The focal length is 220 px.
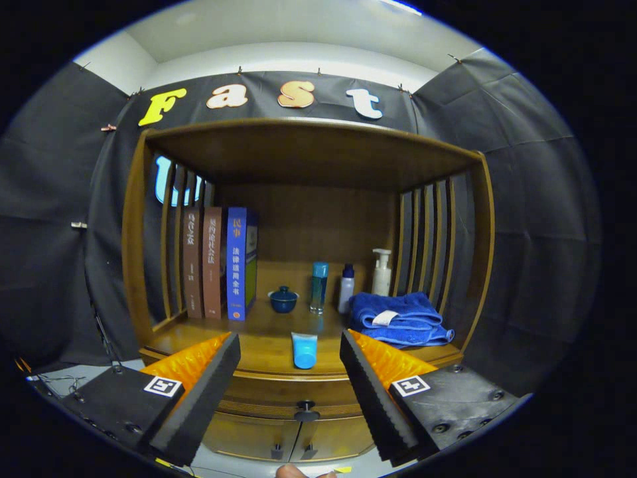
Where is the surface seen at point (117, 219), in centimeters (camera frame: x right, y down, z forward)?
(-108.9, -14.4, 80.9)

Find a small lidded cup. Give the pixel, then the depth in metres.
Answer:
(283,299), 0.478 metres

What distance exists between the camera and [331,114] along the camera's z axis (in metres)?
1.004

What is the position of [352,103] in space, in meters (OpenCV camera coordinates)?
(0.232, -0.912, 1.030)

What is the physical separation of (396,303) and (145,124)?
165.5 cm

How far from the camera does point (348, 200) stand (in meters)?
0.616

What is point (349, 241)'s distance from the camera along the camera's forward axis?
0.611 metres

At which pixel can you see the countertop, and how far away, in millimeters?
[259, 334], 349 millimeters

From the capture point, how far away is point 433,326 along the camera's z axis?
321 millimetres

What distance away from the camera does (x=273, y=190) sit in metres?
0.593

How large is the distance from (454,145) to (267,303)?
3.965 ft

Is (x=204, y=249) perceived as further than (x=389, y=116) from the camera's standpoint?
No

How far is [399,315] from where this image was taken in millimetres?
340

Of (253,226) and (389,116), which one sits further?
(389,116)

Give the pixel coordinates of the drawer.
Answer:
[286, 407]

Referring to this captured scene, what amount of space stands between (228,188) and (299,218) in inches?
9.16

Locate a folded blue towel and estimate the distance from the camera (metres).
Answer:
(401, 318), 0.331 metres

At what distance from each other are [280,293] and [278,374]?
0.274 m

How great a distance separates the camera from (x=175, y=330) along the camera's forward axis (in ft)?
0.986

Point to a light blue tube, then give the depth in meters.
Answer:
[304,350], 0.272 meters

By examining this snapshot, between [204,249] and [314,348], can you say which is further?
[204,249]

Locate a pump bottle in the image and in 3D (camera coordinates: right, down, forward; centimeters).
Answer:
[381, 271], at (15.8, 9.0, 51.5)

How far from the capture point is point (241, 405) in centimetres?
21.2
